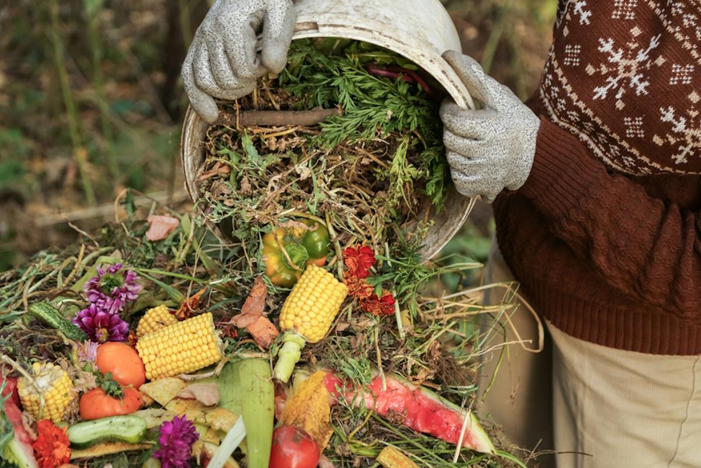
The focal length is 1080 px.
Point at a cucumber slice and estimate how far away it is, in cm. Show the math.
Pixel: (107, 431)
Endpoints: (68, 436), (145, 426)
Apparent size = √((145 − 68)² + (436 − 426)²) = 78 px
True size ≈ 6.6 cm
Distance from the camera = focal length × true size / apparent size = 1080 × 6.6 / 78 = 91.4 cm
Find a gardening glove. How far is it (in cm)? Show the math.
Pixel: (488, 134)
Endpoints: (469, 57), (499, 192)
Apparent size = √((499 − 469)² + (192 − 57)²) = 138 px
True size ≈ 12.6 cm
Distance from the camera = focal length × true size / apparent size = 1080 × 12.6 / 138 = 98.6 cm
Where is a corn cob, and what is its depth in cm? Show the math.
Pixel: (308, 315)
Endpoints: (277, 378), (327, 271)
Apparent size = √((327 − 277)² + (378 − 271)²) = 118 px
True size ≈ 10.7 cm
Distance from the camera = focal length × true size / apparent size = 1080 × 10.7 / 118 = 97.9 cm
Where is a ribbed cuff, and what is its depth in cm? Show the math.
Pixel: (560, 172)
Endpoints: (558, 218), (561, 128)
Apparent size = √((561 − 558)² + (218 − 128)²) = 90 px
True size ≈ 8.4 cm
Distance from the camera = focal length × true size / apparent size = 1080 × 8.4 / 90 = 100.8 cm
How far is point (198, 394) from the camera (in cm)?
94.6
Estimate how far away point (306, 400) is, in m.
0.952
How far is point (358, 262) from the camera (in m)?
1.020
